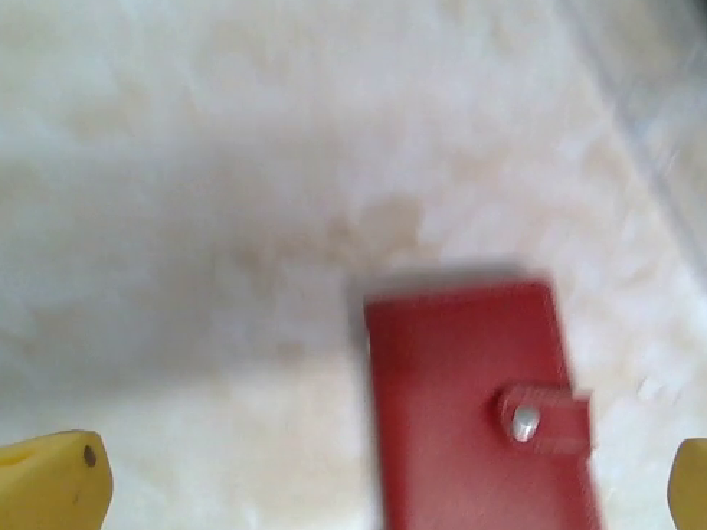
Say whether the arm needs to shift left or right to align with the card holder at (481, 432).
right
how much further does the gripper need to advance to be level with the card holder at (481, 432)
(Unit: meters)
0.084 meters
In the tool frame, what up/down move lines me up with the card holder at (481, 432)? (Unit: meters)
0.072 meters down
